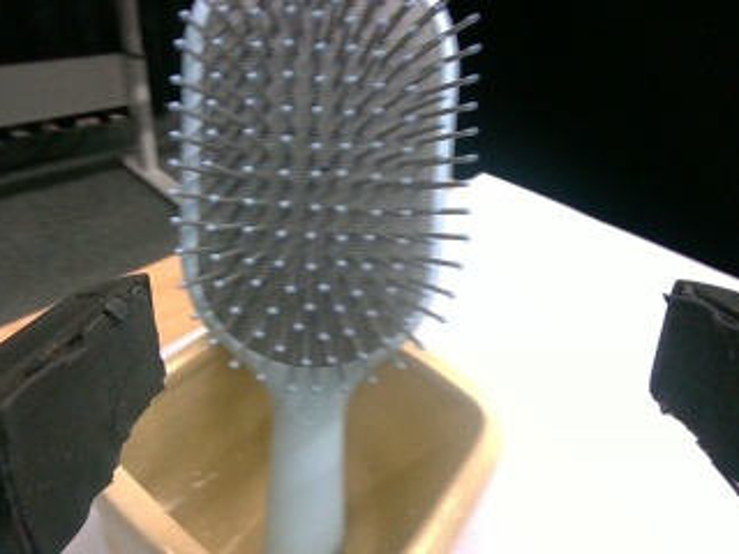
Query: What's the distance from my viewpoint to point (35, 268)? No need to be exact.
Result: 1.26 metres
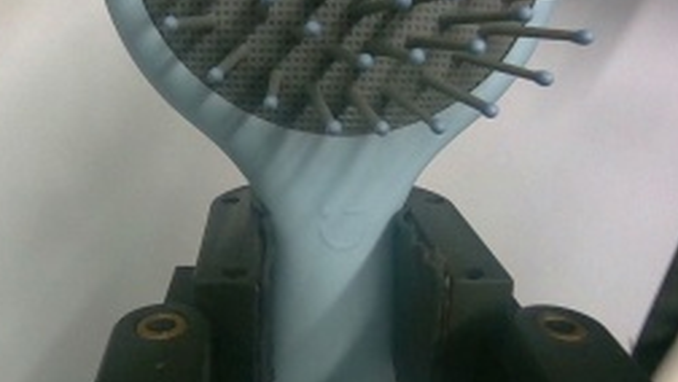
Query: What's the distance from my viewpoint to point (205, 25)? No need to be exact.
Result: 0.08 metres
